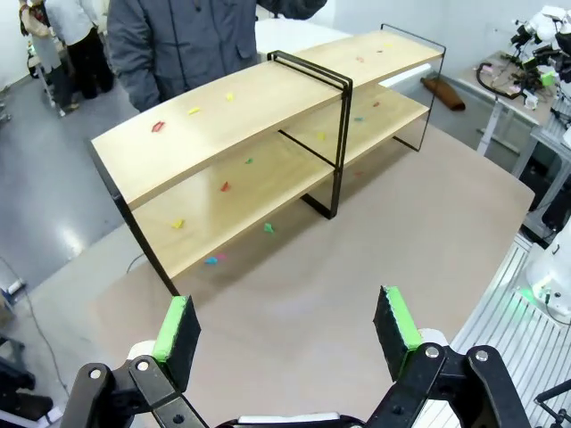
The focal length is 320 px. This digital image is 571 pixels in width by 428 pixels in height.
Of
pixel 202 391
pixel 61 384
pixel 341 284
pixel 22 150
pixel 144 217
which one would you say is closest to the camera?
pixel 202 391

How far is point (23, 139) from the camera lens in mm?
2519

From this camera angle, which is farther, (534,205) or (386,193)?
(534,205)

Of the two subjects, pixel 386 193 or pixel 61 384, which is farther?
pixel 61 384

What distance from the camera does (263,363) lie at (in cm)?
56.5

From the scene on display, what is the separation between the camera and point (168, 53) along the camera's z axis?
0.822 metres

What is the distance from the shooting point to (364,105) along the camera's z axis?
32.76 inches

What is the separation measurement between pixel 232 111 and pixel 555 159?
8.266 feet

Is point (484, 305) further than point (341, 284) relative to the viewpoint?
Yes

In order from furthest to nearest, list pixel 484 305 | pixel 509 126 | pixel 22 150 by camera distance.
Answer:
1. pixel 509 126
2. pixel 22 150
3. pixel 484 305

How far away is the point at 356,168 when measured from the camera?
903 millimetres

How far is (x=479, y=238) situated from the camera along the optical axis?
735 mm

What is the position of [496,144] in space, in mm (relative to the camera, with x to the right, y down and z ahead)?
(1935, -685, 2480)

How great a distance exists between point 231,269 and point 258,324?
0.466ft

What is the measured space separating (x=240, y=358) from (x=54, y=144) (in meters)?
2.894

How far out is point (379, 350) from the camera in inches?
22.57

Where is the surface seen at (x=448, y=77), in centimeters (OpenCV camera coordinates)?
(185.1, -161.0, 312.0)

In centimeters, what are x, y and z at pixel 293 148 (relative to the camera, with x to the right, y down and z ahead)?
(1.7, -15.6, 71.0)

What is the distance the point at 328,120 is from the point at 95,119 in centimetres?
272.9

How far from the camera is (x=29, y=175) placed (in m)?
2.140

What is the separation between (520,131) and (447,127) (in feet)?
3.140

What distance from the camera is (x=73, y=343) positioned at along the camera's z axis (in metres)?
1.291

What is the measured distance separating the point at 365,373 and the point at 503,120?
3.279 metres
